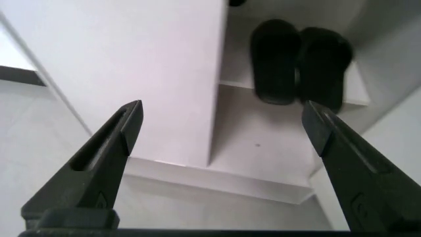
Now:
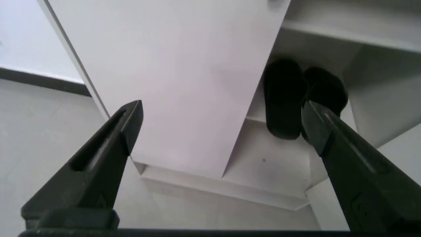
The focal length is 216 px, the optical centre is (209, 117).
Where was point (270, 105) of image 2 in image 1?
[258, 67]
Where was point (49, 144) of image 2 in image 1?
[17, 142]
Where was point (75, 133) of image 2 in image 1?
[48, 129]
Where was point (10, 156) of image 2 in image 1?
out of view
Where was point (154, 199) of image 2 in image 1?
[135, 197]
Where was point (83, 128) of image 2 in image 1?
[57, 123]
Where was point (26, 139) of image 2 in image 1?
out of view
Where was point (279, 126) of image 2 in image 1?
[270, 90]
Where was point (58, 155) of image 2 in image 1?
[28, 153]
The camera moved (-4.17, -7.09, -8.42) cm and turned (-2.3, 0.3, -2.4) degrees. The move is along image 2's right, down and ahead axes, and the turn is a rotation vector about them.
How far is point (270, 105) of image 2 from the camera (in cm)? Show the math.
Same point in image 1: (258, 67)
Lens distortion: small
Corrected for the turn = (258, 67) rotated by (2.3, -0.3, 2.4) degrees = (260, 60)
Parallax in y = 60 − 105 = -45 px
Pixels from centre = 60 − 117 = -57 px
Depth = (focal length × move down − pixels from centre × move ahead) / parallax = (216 × (-7.09) − (-57) × (-8.42)) / (-45) = (-1531.44 − 479.94) / (-45) = -2011.38 / (-45) = 44.7 cm
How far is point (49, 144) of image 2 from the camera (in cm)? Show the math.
Same point in image 1: (17, 142)
Lens distortion: small
Corrected for the turn = (17, 142) rotated by (2.3, -0.3, 2.4) degrees = (15, 125)
Parallax in x = 15 − 49 = -34 px
Pixels from centre = 15 − 209 = -194 px
Depth = (focal length × move right − pixels from centre × move ahead) / parallax = (216 × (-4.17) − (-194) × (-8.42)) / (-34) = (-900.72 − 1633.48) / (-34) = -2534.2 / (-34) = 74.5 cm
